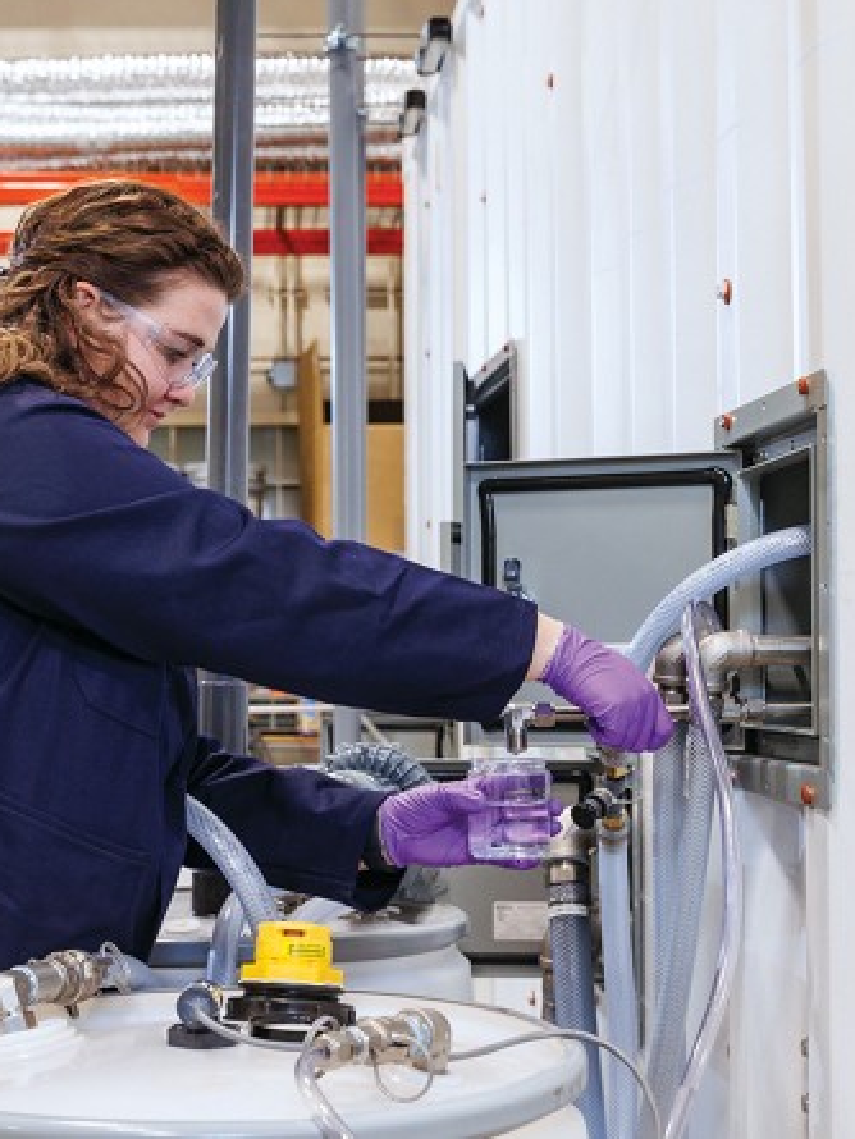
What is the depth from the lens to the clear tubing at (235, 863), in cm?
158.9
